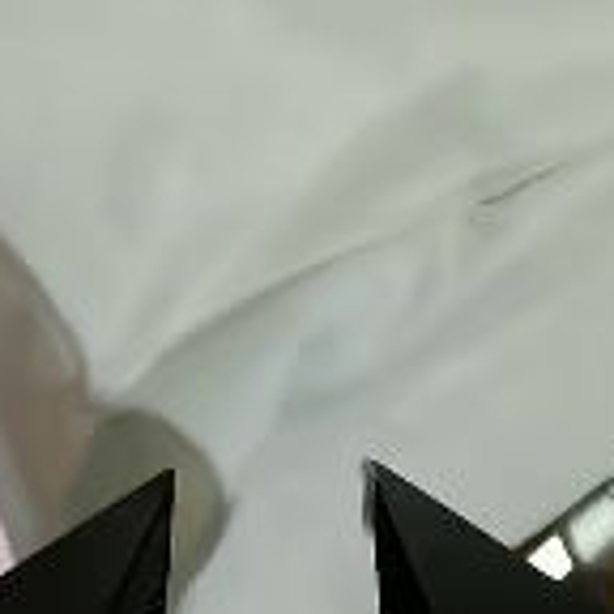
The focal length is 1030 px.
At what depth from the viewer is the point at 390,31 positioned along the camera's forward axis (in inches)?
12.88

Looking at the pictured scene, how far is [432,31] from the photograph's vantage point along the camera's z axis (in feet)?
1.118

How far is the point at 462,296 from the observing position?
35.5cm

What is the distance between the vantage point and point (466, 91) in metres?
0.353

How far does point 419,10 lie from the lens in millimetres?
336

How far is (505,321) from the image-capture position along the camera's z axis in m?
0.372
